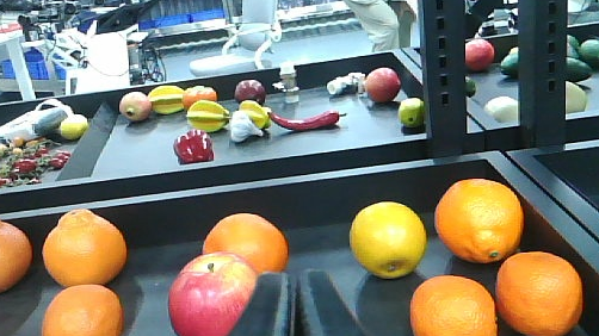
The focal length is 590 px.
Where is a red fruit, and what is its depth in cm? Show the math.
Position in the image: (480, 53)
Edge pixels: (480, 38), (480, 70)
Apparent span = 70 − 38 = 32 px
True span ≈ 8.0 cm
Distance = focal length × true span / apparent span = 590 × 8.0 / 32 = 147.5 cm
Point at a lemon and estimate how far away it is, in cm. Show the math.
Position in the image: (388, 234)
Edge pixels: (388, 201), (388, 278)
Apparent span = 278 − 201 = 77 px
True span ≈ 8.5 cm
Distance = focal length × true span / apparent span = 590 × 8.5 / 77 = 65.1 cm
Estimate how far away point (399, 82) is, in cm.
133.5
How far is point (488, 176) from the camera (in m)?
0.777
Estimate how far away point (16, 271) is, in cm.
75.2
